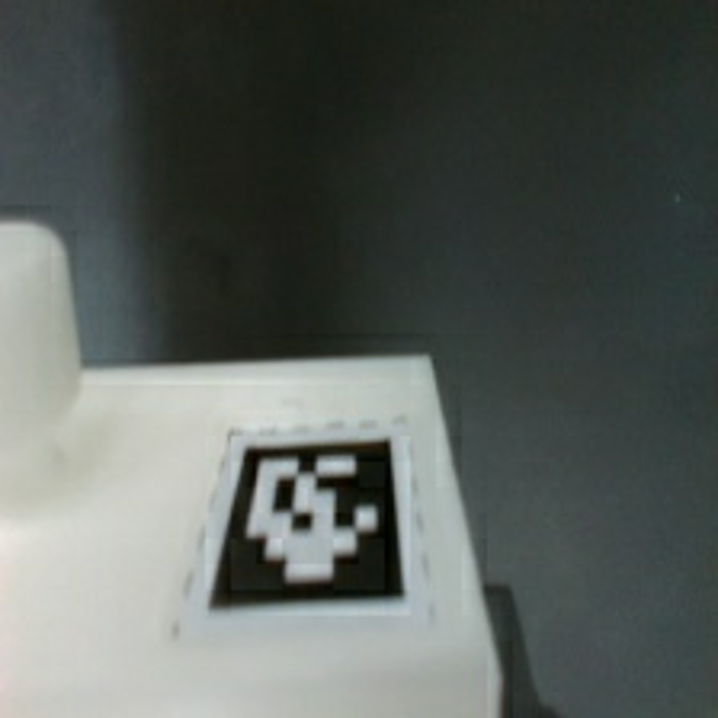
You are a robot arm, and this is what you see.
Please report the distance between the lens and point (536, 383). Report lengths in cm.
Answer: 14.8 cm
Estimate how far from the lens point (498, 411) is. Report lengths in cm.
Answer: 15.0 cm
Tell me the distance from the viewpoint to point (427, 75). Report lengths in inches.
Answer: 5.2 in
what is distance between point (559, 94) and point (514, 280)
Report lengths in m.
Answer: 0.030 m
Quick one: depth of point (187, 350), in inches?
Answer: 5.7 in
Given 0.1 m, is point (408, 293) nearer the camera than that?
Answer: No
